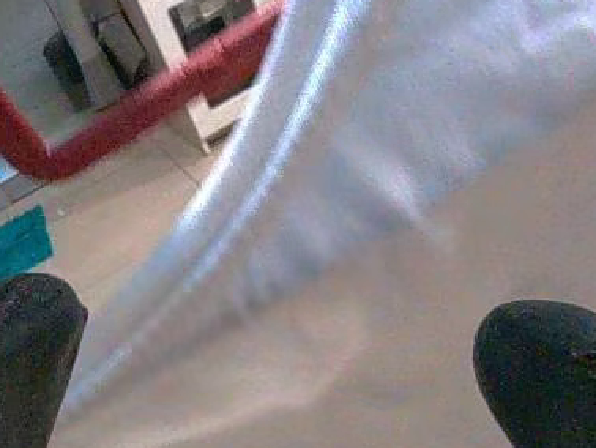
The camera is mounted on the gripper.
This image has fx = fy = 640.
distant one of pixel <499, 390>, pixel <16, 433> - pixel <499, 390>
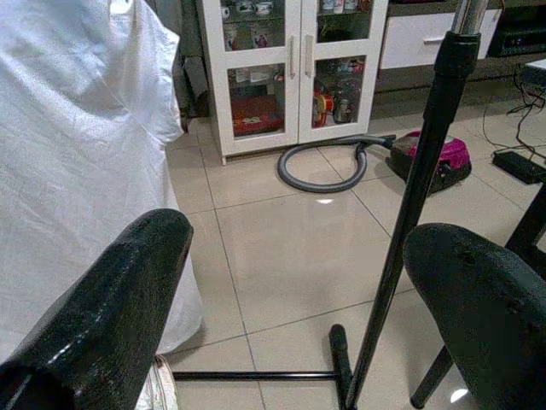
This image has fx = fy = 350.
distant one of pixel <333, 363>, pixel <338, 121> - pixel <338, 121>
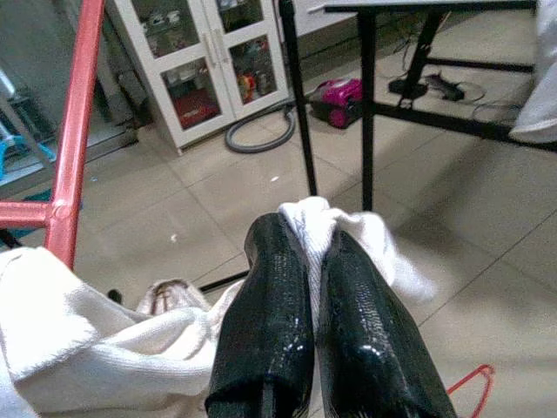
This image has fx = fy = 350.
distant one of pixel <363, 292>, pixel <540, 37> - pixel <540, 37>
